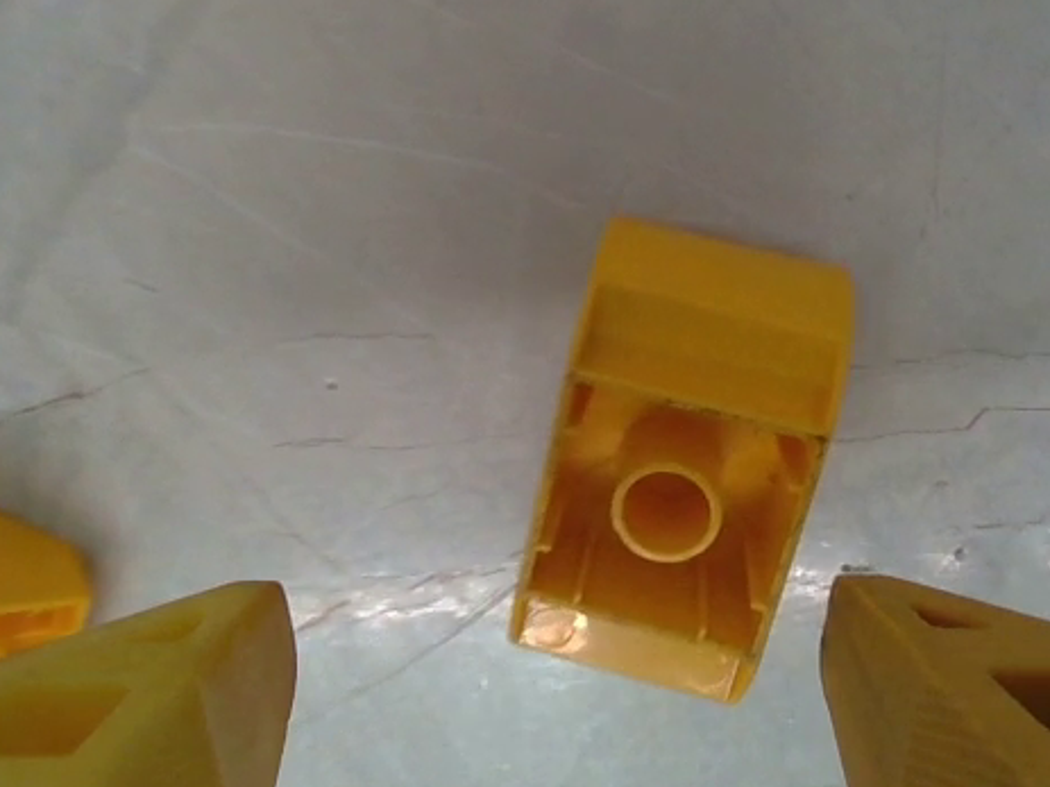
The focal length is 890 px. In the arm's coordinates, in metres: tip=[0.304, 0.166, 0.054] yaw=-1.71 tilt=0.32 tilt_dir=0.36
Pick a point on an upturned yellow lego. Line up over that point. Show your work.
Upturned yellow lego: at (697, 438)
Going straight down, the gripper lands at: (583, 527)
Error right in the image ≈ 0.014 m
Error up in the image ≈ 0.013 m
Image right, in the arm's axes = (cos(yaw), sin(yaw)) = (cos(-1.71), sin(-1.71)) = (-0.139, -0.990)
Image up, in the arm's axes = (-sin(yaw), cos(yaw)) = (0.990, -0.139)
Move = error right × image right + error up × image up = 0.014 × (-0.139, -0.990) + 0.013 × (0.990, -0.139) = (0.011, -0.016) m
Goal = tip + move = (0.304, 0.166) + (0.011, -0.016) = (0.315, 0.150) m
Length of the move = √(0.011² + (-0.016)²) = 0.019 m
Lined up before the move (within 0.02 m)? 0.019 < 0.02, so yes
